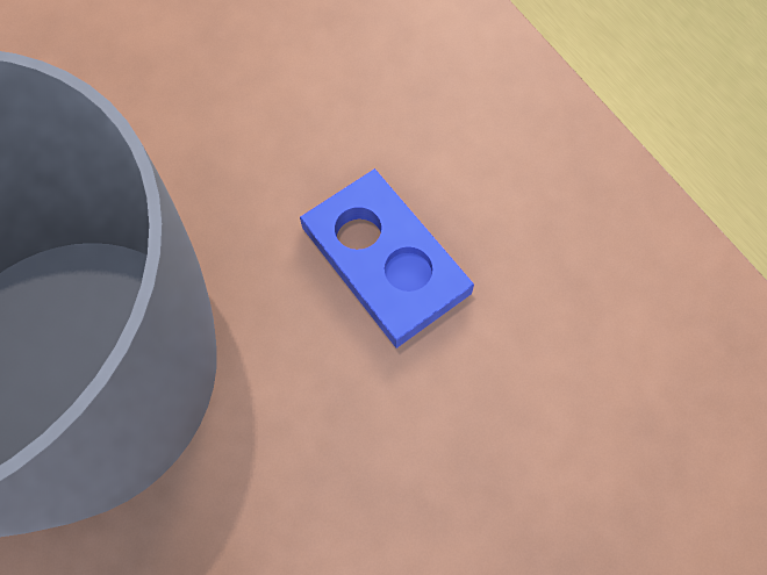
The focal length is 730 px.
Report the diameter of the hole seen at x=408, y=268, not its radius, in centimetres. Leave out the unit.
2.3
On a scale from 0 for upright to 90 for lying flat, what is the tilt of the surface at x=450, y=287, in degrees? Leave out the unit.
90
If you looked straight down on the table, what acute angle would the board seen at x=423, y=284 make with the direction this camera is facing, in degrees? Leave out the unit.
35
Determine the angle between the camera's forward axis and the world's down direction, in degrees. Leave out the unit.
22
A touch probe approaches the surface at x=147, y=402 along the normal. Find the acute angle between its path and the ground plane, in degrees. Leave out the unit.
2
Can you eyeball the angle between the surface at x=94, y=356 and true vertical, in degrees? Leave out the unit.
90
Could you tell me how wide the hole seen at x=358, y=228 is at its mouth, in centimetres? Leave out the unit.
2.3
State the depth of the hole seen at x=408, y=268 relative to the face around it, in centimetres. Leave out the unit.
0.7
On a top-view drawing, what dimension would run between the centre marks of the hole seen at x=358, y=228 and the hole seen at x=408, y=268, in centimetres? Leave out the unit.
3.3
